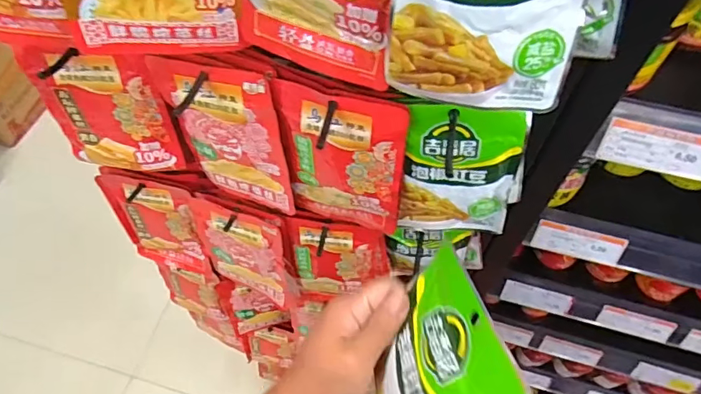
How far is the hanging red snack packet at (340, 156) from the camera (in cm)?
42.9
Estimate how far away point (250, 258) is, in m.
0.566
